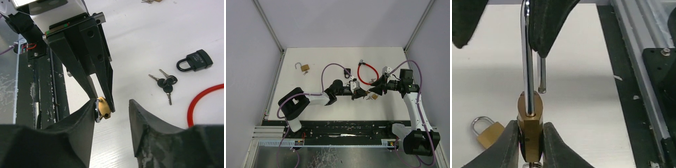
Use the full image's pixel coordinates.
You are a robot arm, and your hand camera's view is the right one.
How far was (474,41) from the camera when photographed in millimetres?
454

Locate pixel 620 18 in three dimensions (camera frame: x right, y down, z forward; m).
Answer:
(0.112, -0.132, 0.533)

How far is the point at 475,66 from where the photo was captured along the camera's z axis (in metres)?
0.411

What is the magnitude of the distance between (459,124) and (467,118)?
0.013 m

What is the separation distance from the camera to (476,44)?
1.470ft

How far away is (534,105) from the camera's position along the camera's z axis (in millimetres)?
115

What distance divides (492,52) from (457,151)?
19.0cm

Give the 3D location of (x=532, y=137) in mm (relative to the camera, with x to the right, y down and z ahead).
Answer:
(-15, 26, 120)

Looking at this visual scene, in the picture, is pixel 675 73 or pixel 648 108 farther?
pixel 648 108

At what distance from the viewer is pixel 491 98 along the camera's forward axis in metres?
0.368

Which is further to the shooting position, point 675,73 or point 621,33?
point 621,33

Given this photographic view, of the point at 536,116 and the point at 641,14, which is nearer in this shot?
the point at 536,116

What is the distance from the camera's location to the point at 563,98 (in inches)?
14.84

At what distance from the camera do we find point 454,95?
1.207ft

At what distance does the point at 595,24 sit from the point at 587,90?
0.168 meters

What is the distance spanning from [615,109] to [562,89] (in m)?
0.083

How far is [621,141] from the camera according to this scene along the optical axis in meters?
0.336

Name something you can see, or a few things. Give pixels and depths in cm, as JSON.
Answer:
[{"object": "small brass padlock", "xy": [486, 131], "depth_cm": 31.7}]
